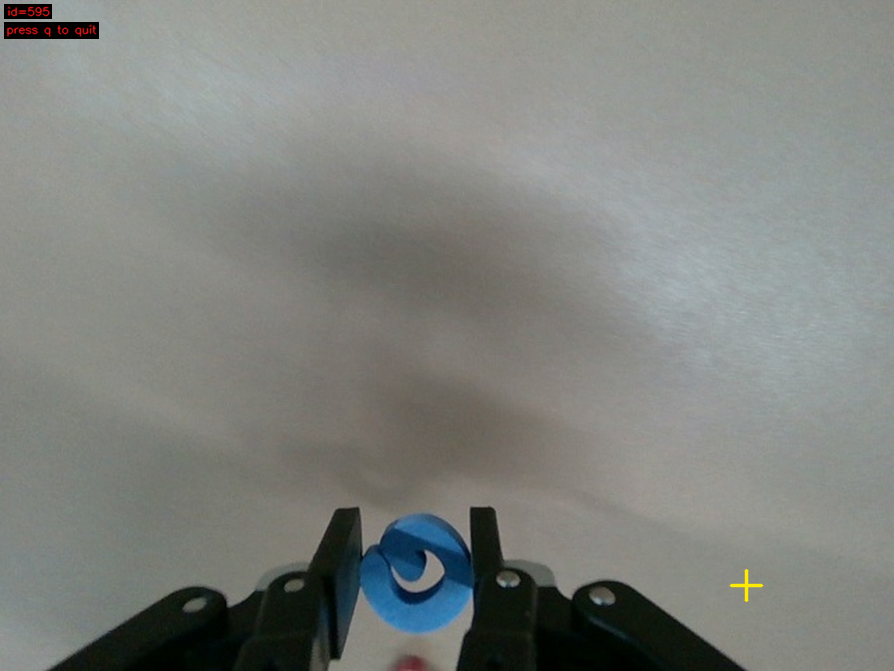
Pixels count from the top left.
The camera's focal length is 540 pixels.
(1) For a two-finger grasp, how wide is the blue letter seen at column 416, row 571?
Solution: 3.1 cm
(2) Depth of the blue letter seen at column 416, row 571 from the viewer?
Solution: 14.9 cm
